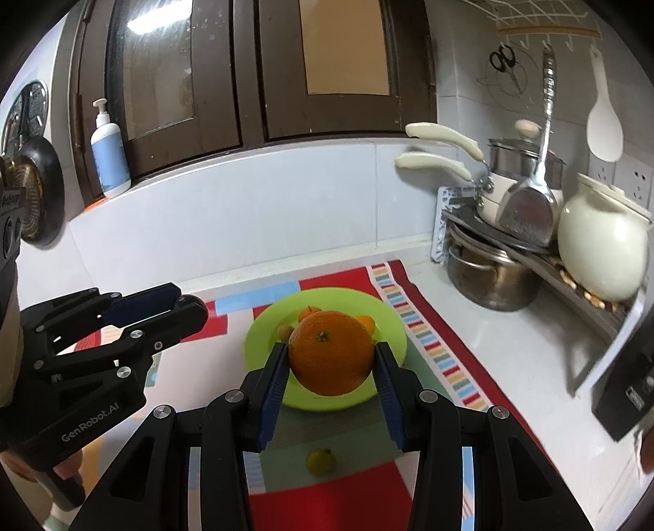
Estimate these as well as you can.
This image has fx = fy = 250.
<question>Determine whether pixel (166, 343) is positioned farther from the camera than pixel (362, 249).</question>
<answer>No.</answer>
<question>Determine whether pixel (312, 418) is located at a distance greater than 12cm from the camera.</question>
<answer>Yes.</answer>
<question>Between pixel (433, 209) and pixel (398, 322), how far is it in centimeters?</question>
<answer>26.7cm.</answer>
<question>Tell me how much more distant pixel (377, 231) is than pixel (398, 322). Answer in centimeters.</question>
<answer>12.1cm.</answer>
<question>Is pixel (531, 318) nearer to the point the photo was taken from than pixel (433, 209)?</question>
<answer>Yes.</answer>
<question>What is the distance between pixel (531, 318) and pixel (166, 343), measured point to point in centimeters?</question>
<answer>50.3cm.</answer>
